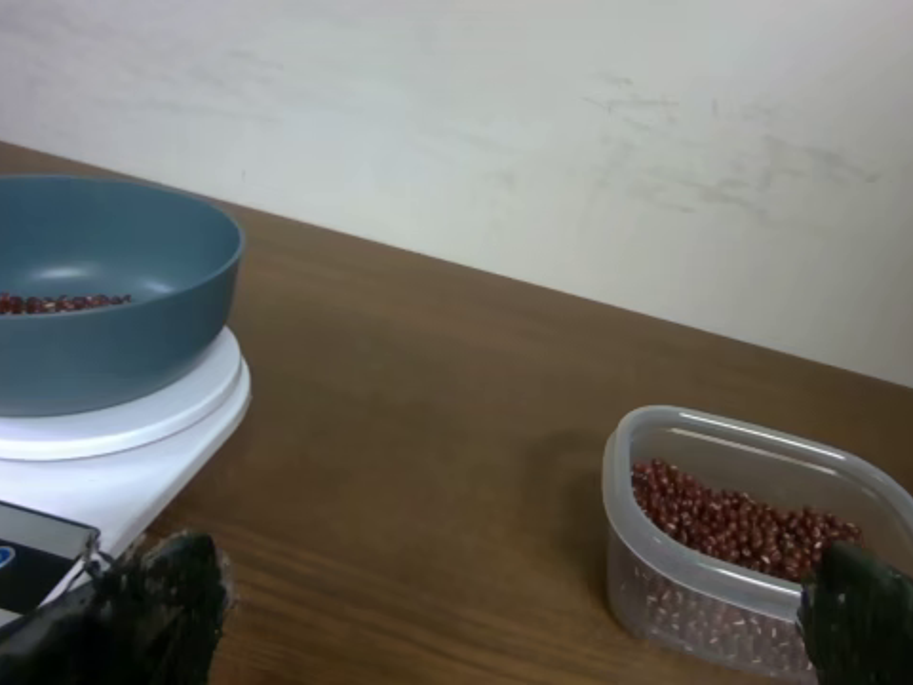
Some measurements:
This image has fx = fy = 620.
the scale at (90,429) lateral position vs fingertips (centimeters) = 19.8 left
the bowl at (73,313) lateral position vs fingertips (centimeters) = 17.7 left
